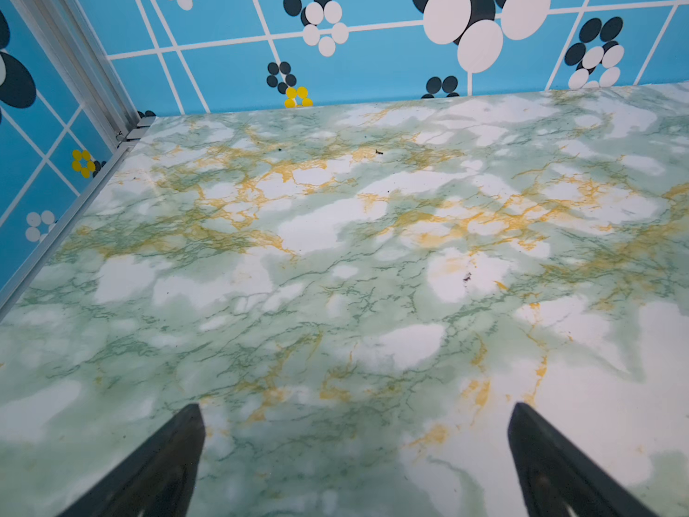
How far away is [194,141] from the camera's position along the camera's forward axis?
0.350 meters

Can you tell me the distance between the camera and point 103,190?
0.305 m

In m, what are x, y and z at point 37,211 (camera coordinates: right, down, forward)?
(-0.317, -0.046, 0.331)

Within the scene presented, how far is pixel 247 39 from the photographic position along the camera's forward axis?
366 millimetres

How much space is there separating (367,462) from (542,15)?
1.527 feet

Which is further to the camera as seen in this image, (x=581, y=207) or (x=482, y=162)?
(x=482, y=162)

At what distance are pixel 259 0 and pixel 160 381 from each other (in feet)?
1.210

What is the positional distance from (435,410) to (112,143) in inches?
19.05

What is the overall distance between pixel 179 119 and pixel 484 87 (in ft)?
1.300

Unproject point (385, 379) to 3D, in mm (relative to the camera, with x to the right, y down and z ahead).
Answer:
(24, 62, 178)

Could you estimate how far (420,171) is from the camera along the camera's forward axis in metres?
0.288

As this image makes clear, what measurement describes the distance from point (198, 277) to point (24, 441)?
0.375 feet

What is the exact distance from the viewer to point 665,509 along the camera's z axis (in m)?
0.136

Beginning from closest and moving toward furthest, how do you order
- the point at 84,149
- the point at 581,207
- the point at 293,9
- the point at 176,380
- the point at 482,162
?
the point at 176,380
the point at 581,207
the point at 482,162
the point at 293,9
the point at 84,149

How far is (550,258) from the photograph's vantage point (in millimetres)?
218

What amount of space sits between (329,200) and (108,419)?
0.648ft

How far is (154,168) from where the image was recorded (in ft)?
1.054

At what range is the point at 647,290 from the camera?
19.6cm

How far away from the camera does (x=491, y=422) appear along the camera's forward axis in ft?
0.529

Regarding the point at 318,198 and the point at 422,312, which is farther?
the point at 318,198

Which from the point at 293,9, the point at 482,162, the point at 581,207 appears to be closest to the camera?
the point at 581,207

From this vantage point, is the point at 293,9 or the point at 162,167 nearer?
the point at 162,167

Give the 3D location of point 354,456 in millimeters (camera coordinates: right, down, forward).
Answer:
(5, 90, 158)
